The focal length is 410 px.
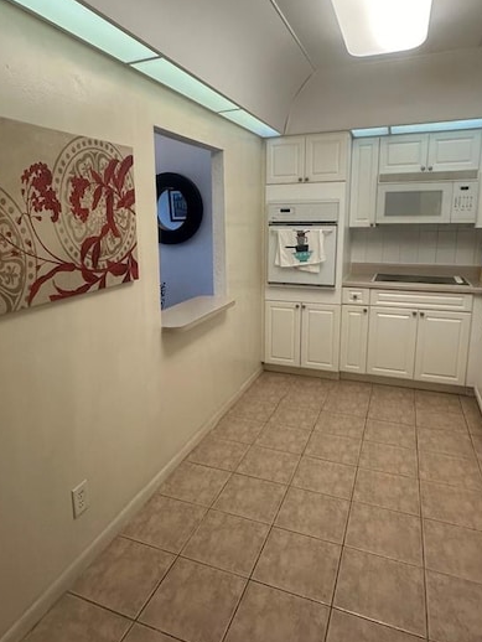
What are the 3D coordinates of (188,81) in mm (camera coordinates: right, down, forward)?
(-270, -1227, 1970)

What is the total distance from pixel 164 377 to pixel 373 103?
2548 mm

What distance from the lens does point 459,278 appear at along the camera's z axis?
11.7ft

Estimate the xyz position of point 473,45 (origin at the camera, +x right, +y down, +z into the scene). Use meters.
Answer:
(1.52, -1.82, 2.63)

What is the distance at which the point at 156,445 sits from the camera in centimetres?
229

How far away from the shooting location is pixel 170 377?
2.37 metres

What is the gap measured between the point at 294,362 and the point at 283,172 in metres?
1.70

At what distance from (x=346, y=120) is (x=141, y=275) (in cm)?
221

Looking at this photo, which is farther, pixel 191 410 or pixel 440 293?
pixel 440 293

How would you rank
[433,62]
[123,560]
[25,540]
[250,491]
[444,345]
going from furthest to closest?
1. [444,345]
2. [433,62]
3. [250,491]
4. [123,560]
5. [25,540]

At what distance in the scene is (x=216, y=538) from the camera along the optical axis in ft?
6.47

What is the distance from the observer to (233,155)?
114 inches

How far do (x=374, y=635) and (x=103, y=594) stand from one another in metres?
1.05

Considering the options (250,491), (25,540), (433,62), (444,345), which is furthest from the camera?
(444,345)

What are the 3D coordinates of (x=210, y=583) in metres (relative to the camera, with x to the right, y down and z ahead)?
(-0.14, 1.07, 1.74)

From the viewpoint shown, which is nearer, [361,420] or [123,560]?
[123,560]

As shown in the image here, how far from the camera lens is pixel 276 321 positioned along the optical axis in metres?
3.75

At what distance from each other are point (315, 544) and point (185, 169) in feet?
10.9

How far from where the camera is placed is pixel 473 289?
315cm

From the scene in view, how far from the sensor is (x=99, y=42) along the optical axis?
1.50m

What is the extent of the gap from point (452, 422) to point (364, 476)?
1.04m

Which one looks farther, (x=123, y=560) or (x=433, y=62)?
(x=433, y=62)

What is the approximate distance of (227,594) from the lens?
1695mm
